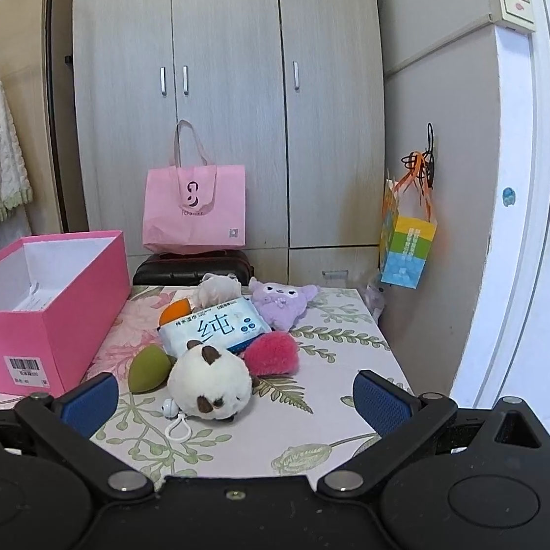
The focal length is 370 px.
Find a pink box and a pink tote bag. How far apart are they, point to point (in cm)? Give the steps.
Pink box: at (28, 320), depth ≈ 31.5 cm
Pink tote bag: at (194, 206), depth ≈ 107.7 cm
Gap across the image ≈ 29.6 cm
Depth gap = 107.7 − 31.5 = 76.2 cm
Straight-line distance = √(gap across the image² + depth gap²) = √(29.6² + 76.2²) = 81.7 cm
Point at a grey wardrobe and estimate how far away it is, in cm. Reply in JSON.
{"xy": [254, 42], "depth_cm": 96.8}
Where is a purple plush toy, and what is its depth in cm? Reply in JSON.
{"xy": [279, 304], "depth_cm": 48.2}
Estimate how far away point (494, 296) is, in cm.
61.6
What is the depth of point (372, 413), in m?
0.12
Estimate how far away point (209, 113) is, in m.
1.07
